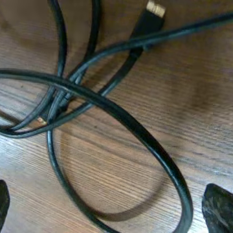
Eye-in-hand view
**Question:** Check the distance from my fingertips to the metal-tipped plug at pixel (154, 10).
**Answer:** Around 4.6 in.

